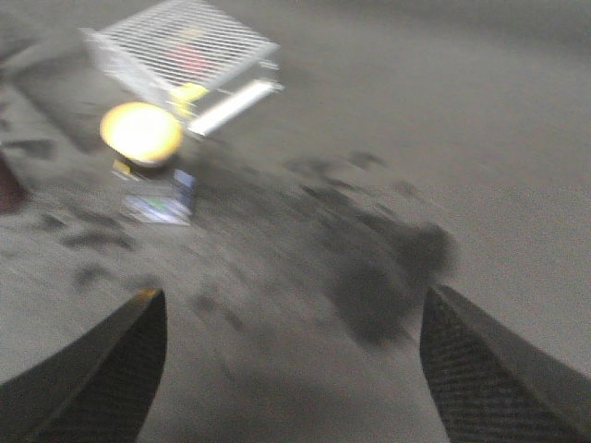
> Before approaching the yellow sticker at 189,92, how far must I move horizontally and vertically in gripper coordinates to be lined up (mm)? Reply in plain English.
The sideways and vertical offset from the gripper's axis to the yellow sticker at 189,92 is 76 mm to the left and 28 mm up.
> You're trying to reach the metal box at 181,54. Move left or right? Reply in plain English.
For alignment with the metal box at 181,54, the direction of travel is left.
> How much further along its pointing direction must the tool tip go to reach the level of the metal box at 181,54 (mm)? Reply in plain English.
In the gripper's forward direction, the gap from the tips to the metal box at 181,54 measures 284 mm.
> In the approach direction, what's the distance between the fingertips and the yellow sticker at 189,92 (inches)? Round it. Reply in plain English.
The forward offset of the yellow sticker at 189,92 from the gripper's fingertips along the gripper's pointing direction is 10 in.
